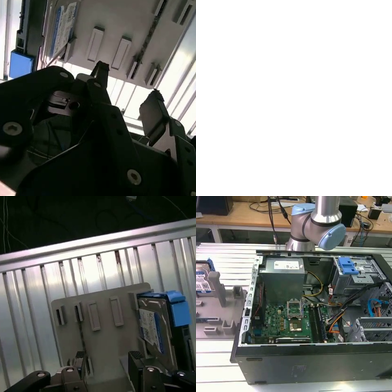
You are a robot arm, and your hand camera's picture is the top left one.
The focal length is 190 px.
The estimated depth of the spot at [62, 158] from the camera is 6.9 cm.
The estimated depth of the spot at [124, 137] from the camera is 7.8 cm.
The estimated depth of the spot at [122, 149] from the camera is 7.1 cm.
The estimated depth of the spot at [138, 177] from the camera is 6.3 cm.
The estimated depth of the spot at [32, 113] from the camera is 8.3 cm.
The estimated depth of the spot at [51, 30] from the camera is 18.5 cm.
